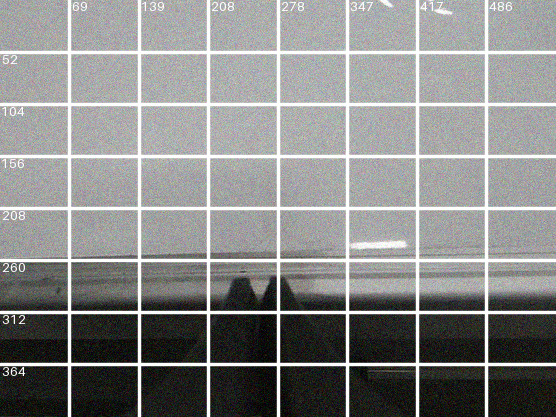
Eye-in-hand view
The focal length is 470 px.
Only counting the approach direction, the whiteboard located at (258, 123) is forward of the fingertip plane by 104 mm.
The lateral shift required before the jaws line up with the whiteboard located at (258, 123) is 2 mm right.
